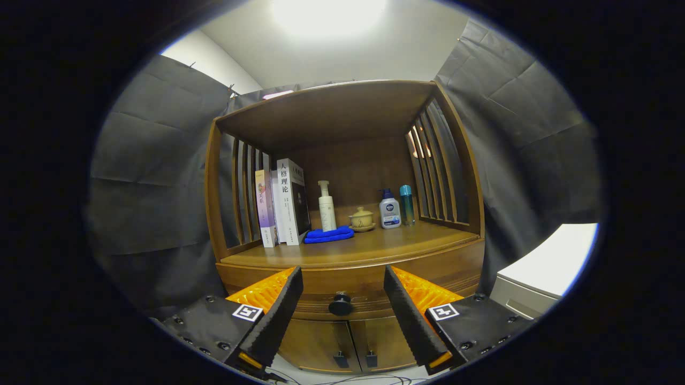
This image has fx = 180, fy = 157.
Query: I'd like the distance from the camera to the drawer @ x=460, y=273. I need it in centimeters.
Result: Approximately 23.9 centimeters.
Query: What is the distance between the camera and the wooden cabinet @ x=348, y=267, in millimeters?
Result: Estimated at 257 millimeters.
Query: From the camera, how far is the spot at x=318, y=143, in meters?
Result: The camera is 0.596 meters from the spot at x=318, y=143.
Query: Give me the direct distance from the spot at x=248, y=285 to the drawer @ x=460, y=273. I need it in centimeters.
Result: roughly 39.7 centimeters
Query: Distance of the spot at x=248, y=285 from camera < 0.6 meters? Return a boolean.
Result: true
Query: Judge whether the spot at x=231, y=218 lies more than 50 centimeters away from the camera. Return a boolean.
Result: true
